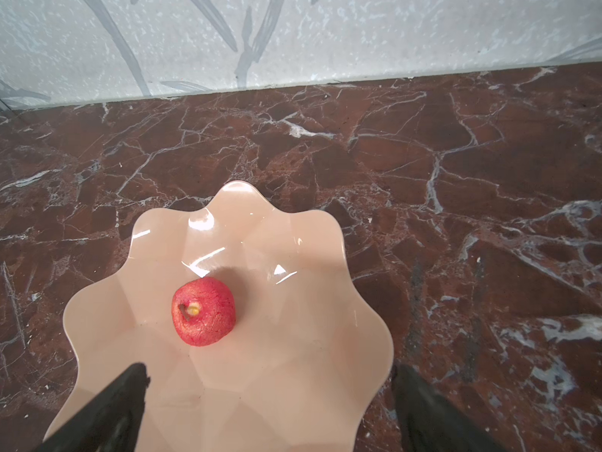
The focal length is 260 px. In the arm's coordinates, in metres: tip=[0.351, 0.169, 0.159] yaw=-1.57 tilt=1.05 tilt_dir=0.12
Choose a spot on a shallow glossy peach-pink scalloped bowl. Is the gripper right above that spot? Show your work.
Shallow glossy peach-pink scalloped bowl: pixel (324, 244)
Where the gripper would land: (296, 391)
Gap right in the picture ~ 0.035 m
Gap up in the picture ~ 0.098 m
Picture right, in the arm's axes = (cos(yaw), sin(yaw)) = (cos(-1.57), sin(-1.57)) = (0.001, -1.000)
Picture up, in the arm's axes = (-sin(yaw), cos(yaw)) = (1.000, 0.001)
Move = gap right * picture right + gap up * picture up = 0.035 * (0.001, -1.000) + 0.098 * (1.000, 0.001) = (0.098, -0.035) m
Goal = tip + move = (0.351, 0.169) + (0.098, -0.035) = (0.449, 0.134) m
Length of the move = sqrt(0.098**2 + (-0.035)**2) = 0.104 m
Lined up (within 0.02 m)? 0.104 >= 0.02, so no
